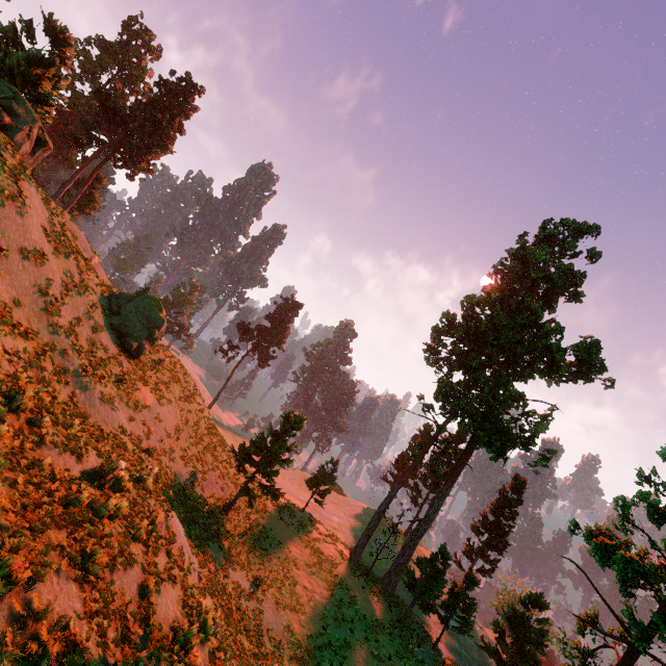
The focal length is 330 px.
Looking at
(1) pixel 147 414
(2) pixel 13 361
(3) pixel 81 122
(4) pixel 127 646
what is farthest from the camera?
(3) pixel 81 122

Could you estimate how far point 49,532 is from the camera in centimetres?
609

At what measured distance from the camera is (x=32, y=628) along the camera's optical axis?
4727 millimetres

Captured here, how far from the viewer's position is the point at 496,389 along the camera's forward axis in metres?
32.4

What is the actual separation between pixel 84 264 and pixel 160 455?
11908mm

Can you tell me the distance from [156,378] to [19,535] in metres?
19.5

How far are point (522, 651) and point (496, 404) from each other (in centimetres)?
2044

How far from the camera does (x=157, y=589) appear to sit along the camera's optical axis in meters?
8.52

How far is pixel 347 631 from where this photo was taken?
67.1 feet

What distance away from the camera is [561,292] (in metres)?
33.7

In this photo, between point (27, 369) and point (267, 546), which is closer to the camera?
point (27, 369)

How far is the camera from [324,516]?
124ft

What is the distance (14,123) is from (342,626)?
32.5 metres

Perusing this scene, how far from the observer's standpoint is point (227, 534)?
22203mm

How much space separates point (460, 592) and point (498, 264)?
3191 centimetres

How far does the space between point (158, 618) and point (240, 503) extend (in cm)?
2005

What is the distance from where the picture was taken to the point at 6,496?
232 inches

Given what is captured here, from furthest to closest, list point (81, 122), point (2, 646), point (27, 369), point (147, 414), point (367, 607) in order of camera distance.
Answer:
1. point (81, 122)
2. point (367, 607)
3. point (147, 414)
4. point (27, 369)
5. point (2, 646)

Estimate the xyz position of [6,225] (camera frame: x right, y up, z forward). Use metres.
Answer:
(-12.30, 4.06, 12.55)

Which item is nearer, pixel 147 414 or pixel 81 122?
pixel 147 414

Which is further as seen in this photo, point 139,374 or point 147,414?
point 139,374

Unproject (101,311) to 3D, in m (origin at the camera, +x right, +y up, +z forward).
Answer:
(-13.20, 1.22, 18.98)

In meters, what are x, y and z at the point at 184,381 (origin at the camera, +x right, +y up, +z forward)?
(-12.20, -3.98, 27.39)
